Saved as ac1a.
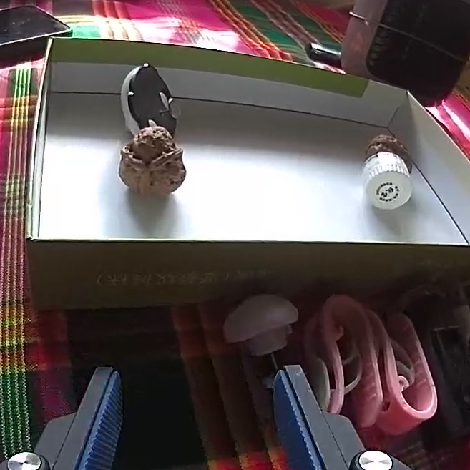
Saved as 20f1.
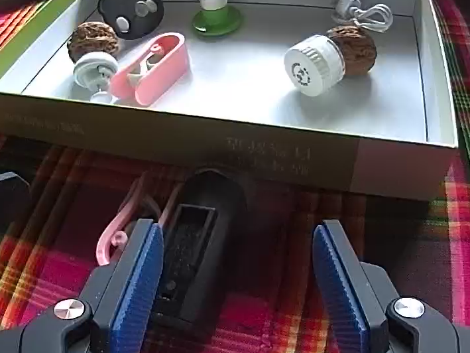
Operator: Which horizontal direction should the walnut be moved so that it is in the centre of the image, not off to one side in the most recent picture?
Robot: left
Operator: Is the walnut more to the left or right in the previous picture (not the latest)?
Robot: left
